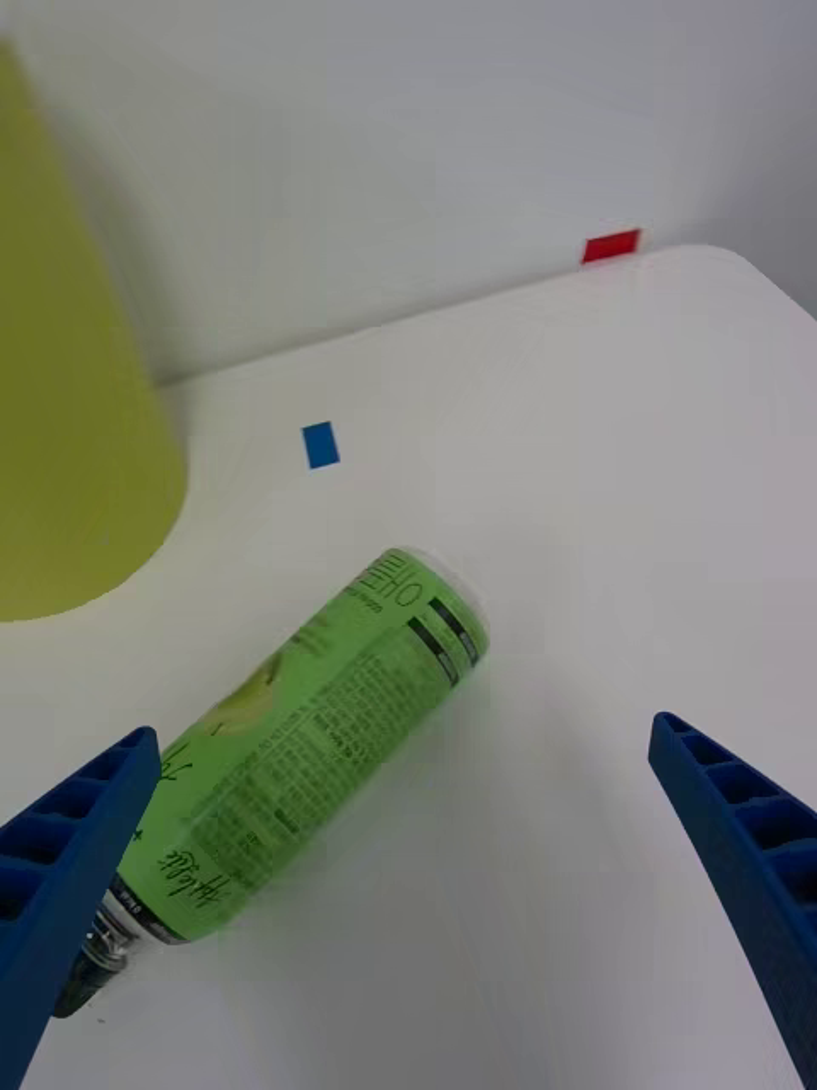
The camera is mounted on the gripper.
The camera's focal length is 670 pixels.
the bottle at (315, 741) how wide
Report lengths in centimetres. roughly 6.0 centimetres
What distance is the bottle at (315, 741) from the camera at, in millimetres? roughly 244 millimetres
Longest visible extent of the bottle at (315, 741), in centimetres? roughly 18.5 centimetres
